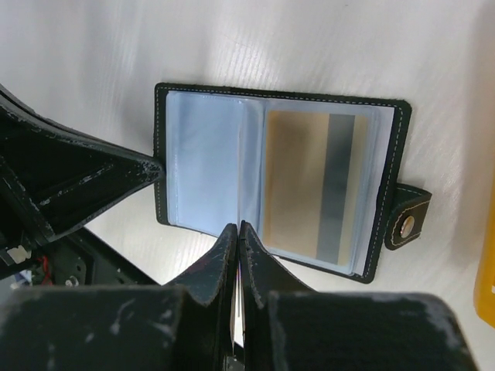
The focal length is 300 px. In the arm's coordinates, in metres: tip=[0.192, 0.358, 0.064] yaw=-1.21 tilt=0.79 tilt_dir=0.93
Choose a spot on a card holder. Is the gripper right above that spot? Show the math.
Card holder: at (299, 165)
Where the gripper would land: (272, 208)
Offset right in the picture: about 0.016 m
Offset up in the picture: about 0.027 m
Picture right, in the arm's axes = (cos(yaw), sin(yaw)) = (cos(-1.21), sin(-1.21)) = (0.353, -0.936)
Picture up, in the arm's axes = (-sin(yaw), cos(yaw)) = (0.936, 0.353)
Move = offset right * picture right + offset up * picture up = 0.016 * (0.353, -0.936) + 0.027 * (0.936, 0.353) = (0.031, -0.005) m
Target = tip + move = (0.192, 0.358) + (0.031, -0.005) = (0.223, 0.353) m
Length of the move = sqrt(0.031^2 + (-0.005)^2) = 0.031 m
Lined up (within 0.02 m)? 0.031 >= 0.02, so no
